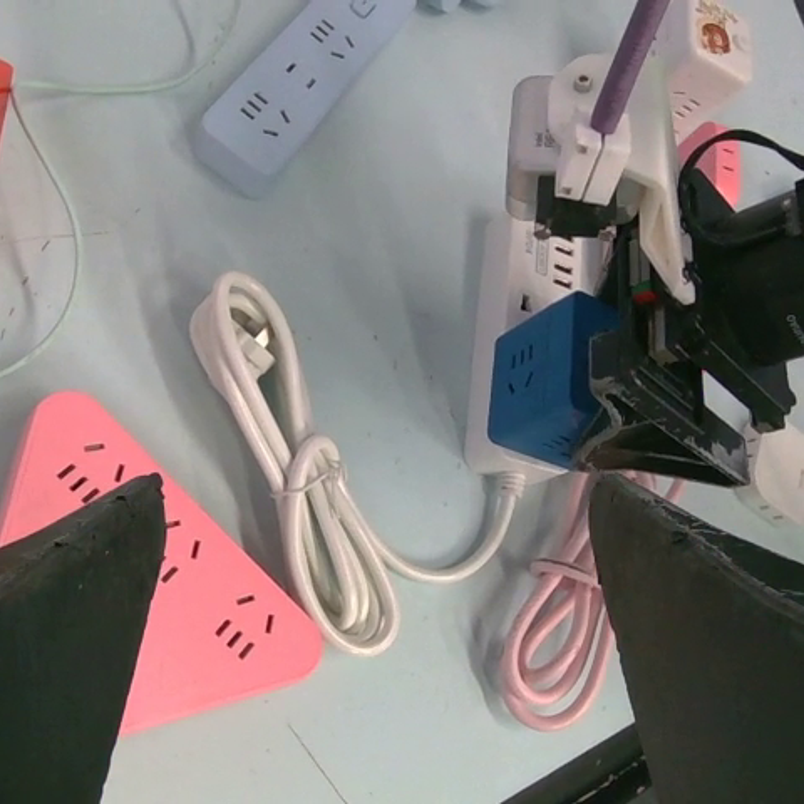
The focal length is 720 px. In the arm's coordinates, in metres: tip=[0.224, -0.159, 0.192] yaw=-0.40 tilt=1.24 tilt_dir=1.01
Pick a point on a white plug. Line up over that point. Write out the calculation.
White plug: at (784, 494)
Spot straight below the gripper: (216, 570)
Gap right in the image ≈ 0.366 m
Gap up in the image ≈ 0.064 m
Image right, in the arm's axes = (cos(yaw), sin(yaw)) = (cos(-0.40), sin(-0.40)) = (0.921, -0.389)
Image up, in the arm's axes = (-sin(yaw), cos(yaw)) = (0.389, 0.921)
Move = gap right × image right + gap up × image up = 0.366 × (0.921, -0.389) + 0.064 × (0.389, 0.921) = (0.362, -0.083) m
Goal = tip + move = (0.224, -0.159) + (0.362, -0.083) = (0.586, -0.242) m
Length of the move = √(0.362² + (-0.083)²) = 0.371 m
Lined up before moving (within 0.02 m)? 0.371 ≥ 0.02, so no
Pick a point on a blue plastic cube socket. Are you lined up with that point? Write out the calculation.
Blue plastic cube socket: at (543, 401)
Spot straight below the gripper: (216, 570)
Gap right in the image ≈ 0.127 m
Gap up in the image ≈ 0.073 m
Image right, in the arm's axes = (cos(yaw), sin(yaw)) = (cos(-0.40), sin(-0.40)) = (0.921, -0.389)
Image up, in the arm's axes = (-sin(yaw), cos(yaw)) = (0.389, 0.921)
Move = gap right × image right + gap up × image up = 0.127 × (0.921, -0.389) + 0.073 × (0.389, 0.921) = (0.145, 0.018) m
Goal = tip + move = (0.224, -0.159) + (0.145, 0.018) = (0.369, -0.141) m
Length of the move = √(0.145² + 0.018²) = 0.146 m
Lined up (within 0.02 m)? 0.146 ≥ 0.02, so no
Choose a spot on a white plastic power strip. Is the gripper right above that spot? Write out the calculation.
White plastic power strip: at (297, 79)
Spot straight below the gripper: (216, 570)
Gap right in the image ≈ 0.023 m
Gap up in the image ≈ 0.251 m
Image right, in the arm's axes = (cos(yaw), sin(yaw)) = (cos(-0.40), sin(-0.40)) = (0.921, -0.389)
Image up, in the arm's axes = (-sin(yaw), cos(yaw)) = (0.389, 0.921)
Move = gap right × image right + gap up × image up = 0.023 × (0.921, -0.389) + 0.251 × (0.389, 0.921) = (0.119, 0.222) m
Goal = tip + move = (0.224, -0.159) + (0.119, 0.222) = (0.343, 0.063) m
Length of the move = √(0.119² + 0.222²) = 0.252 m
Lined up (within 0.02 m)? 0.252 ≥ 0.02, so no
